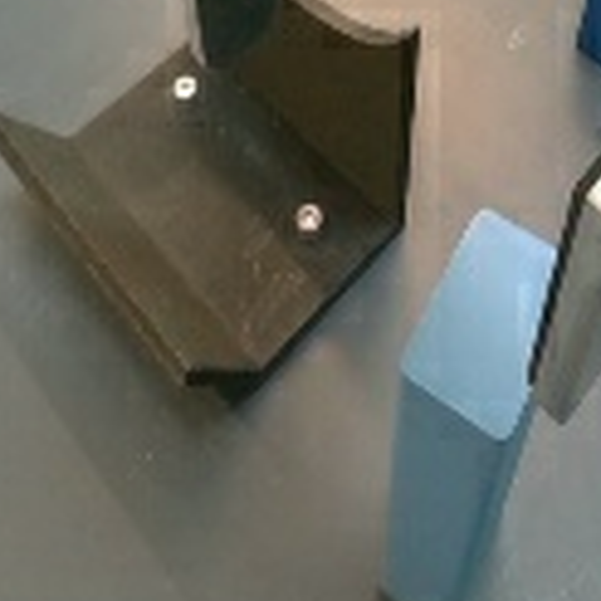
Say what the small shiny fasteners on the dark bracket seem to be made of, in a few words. Shiny metal
Is the distance from the camera to pixel (510, 266) smaller than the distance from the camera to pixel (21, 163)? (yes/no) yes
If you stretched a string from pixel (290, 109) straight to the dark fixture at pixel (217, 202), how long would it be? Roughly is fine. Spell it out. forty-three millimetres
Which is the more distant of pixel (105, 315) and pixel (515, 500)? pixel (105, 315)
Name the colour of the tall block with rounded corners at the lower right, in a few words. Light blue
what depth is the dark fixture at pixel (217, 202) at
Roughly is fine. Spell it out. three hundred five millimetres
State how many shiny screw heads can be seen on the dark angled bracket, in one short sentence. Two screw heads can be seen on the bracket.
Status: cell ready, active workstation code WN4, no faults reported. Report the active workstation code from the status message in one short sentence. The active workstation code is WN4.
